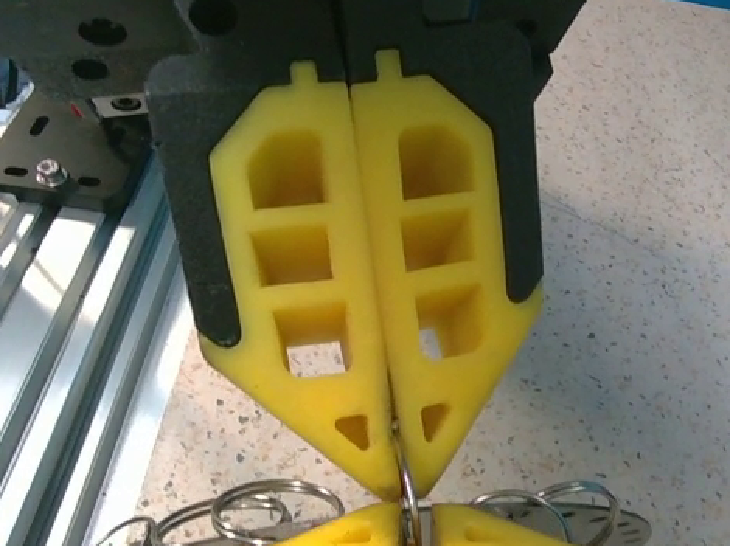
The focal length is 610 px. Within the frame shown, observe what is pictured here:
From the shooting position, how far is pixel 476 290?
0.09 meters

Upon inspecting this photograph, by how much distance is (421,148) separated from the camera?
0.09m

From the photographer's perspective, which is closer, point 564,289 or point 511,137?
point 511,137

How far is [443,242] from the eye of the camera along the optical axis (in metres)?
0.09

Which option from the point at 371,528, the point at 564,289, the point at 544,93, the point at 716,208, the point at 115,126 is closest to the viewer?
the point at 371,528

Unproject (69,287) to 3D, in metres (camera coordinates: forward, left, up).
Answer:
(0.287, 0.135, -0.007)

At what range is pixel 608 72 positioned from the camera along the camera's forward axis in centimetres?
45.1

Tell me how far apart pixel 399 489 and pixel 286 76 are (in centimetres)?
6.2

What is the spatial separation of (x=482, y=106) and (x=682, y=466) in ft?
0.78

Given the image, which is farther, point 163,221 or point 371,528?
point 163,221

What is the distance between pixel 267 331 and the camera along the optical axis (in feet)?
0.28

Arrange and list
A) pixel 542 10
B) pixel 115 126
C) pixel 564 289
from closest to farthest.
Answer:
1. pixel 542 10
2. pixel 564 289
3. pixel 115 126

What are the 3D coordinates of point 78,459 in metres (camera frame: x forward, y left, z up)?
(0.240, 0.111, -0.073)

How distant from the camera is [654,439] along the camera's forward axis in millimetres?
263

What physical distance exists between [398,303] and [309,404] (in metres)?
0.02

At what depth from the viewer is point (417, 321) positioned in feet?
0.29

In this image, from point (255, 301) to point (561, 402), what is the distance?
0.22 metres

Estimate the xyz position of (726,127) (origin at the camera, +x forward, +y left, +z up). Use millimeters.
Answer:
(423, -260, 105)

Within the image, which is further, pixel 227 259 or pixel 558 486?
pixel 558 486

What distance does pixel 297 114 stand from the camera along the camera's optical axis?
0.08m

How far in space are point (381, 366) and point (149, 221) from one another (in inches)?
10.19

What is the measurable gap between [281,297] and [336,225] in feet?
0.04

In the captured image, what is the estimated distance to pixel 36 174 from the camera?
31.4 centimetres
